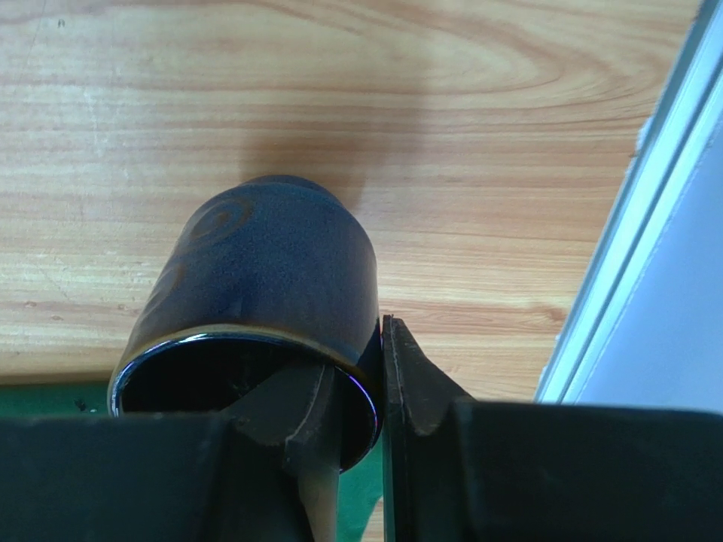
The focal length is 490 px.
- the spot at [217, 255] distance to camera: 11.2 centimeters.
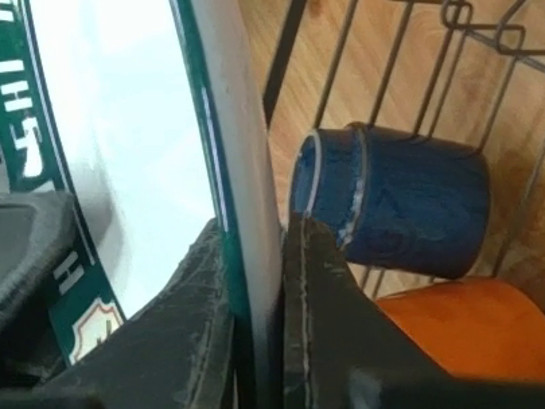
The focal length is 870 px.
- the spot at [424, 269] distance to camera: 41.3 centimeters.
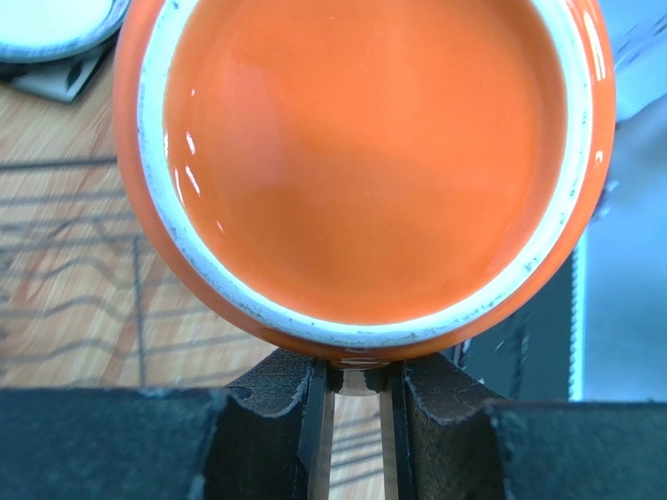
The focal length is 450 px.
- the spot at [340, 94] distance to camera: 8.7 centimeters.
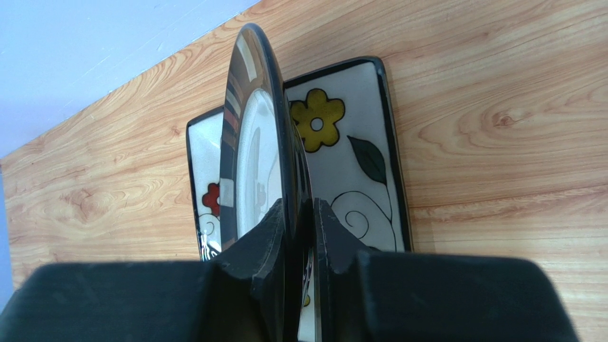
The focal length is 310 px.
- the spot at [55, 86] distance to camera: 39.9 centimeters.
